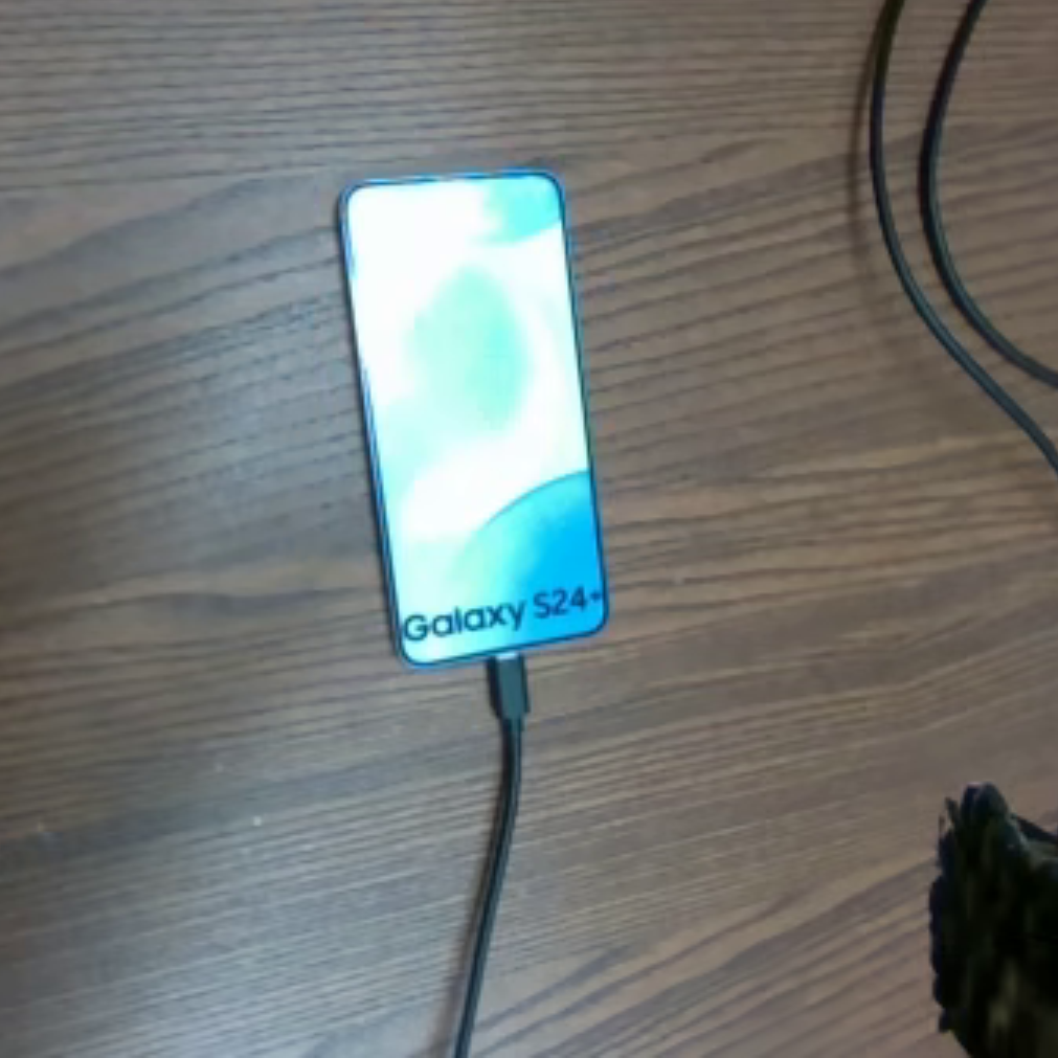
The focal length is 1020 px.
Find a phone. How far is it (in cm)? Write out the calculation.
Location: (459, 274)
Edges: (448, 176), (504, 650)
Size in pixels = √((504 - 448)² + (650 - 176)²) = 477 px
Physical size ≈ 15.7 cm
Depth = focal length · physical size / size in pixels = 1020 · 15.7 / 477 = 33.6 cm
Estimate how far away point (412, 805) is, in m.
0.347
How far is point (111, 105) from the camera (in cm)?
30.8
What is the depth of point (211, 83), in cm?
31.5
